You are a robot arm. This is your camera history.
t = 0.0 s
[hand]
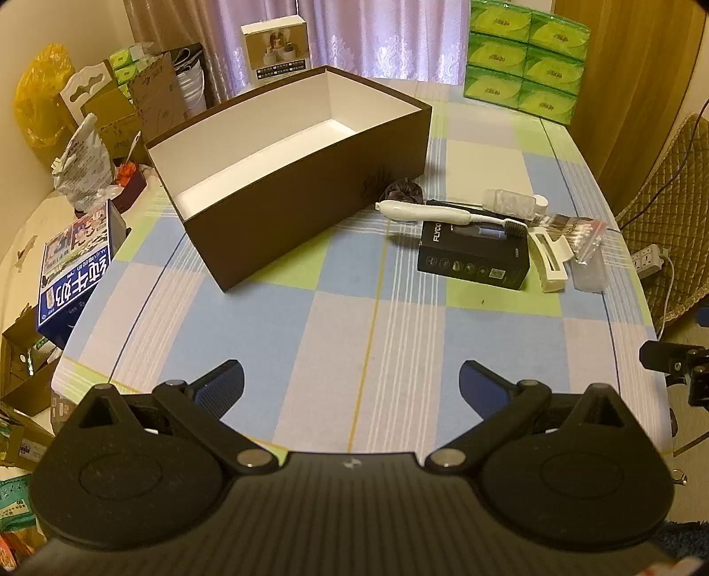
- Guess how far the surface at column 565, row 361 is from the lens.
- about 30.6 cm
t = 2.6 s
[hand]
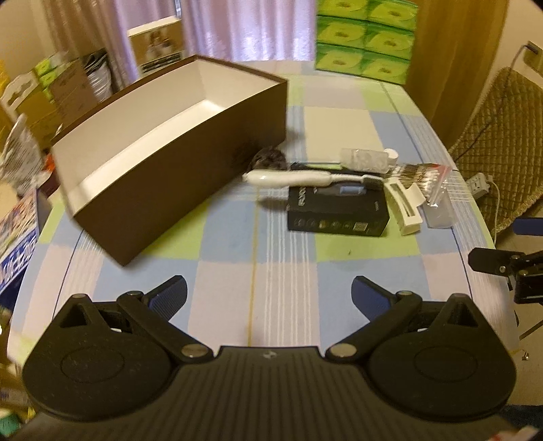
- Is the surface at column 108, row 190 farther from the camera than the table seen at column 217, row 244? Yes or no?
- no
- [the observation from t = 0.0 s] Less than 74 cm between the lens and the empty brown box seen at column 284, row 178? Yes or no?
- yes
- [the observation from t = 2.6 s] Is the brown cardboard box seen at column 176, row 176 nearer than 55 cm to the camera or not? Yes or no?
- yes
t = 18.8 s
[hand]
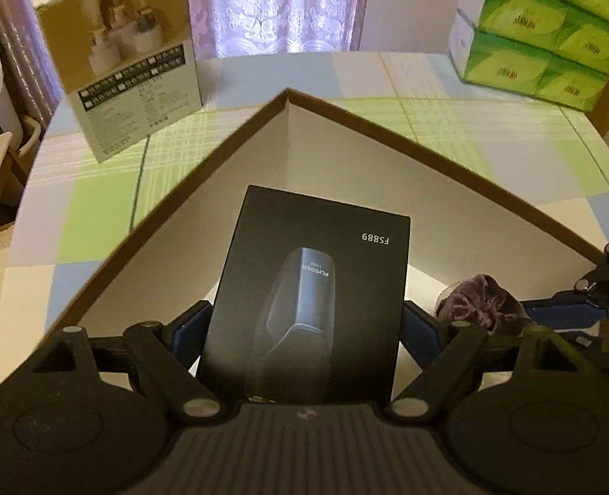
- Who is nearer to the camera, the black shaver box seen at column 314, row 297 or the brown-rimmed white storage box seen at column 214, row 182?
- the black shaver box
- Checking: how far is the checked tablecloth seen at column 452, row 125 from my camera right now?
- about 37.6 cm
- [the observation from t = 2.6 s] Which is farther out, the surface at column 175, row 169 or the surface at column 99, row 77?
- the surface at column 99, row 77
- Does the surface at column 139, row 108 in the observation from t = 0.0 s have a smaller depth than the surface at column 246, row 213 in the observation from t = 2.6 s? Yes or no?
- no
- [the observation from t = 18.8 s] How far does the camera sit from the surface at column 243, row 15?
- about 104.0 cm
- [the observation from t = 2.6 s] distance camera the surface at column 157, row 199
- about 29.0 cm
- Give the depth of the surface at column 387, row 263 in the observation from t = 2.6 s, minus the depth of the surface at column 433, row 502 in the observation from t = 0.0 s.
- 25.2 cm
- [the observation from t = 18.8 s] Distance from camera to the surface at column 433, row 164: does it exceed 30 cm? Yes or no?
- no
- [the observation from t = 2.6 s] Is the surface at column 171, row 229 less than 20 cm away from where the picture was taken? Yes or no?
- no
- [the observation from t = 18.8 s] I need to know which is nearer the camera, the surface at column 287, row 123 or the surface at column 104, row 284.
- the surface at column 104, row 284
